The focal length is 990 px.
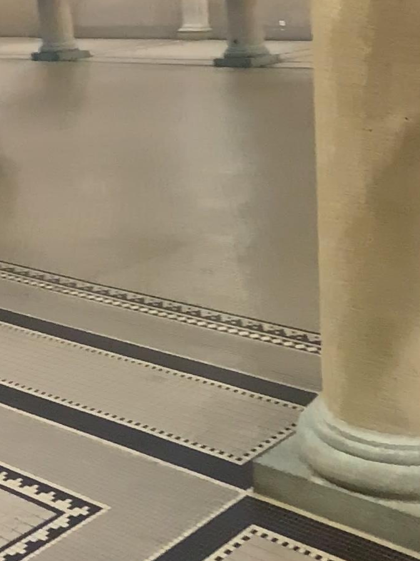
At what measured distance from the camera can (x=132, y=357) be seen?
4169 mm

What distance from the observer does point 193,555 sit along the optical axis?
9.00ft

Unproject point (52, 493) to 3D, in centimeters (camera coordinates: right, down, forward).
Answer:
(-50, 68, 314)

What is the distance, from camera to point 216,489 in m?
3.08

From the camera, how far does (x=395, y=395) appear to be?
273cm

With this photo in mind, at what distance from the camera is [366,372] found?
9.07ft

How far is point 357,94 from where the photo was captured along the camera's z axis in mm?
2517

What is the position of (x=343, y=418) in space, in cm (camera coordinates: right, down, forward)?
(38, 40, 284)

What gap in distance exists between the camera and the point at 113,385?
12.8ft

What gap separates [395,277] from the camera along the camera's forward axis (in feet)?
8.61

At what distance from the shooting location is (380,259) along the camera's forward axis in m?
2.63
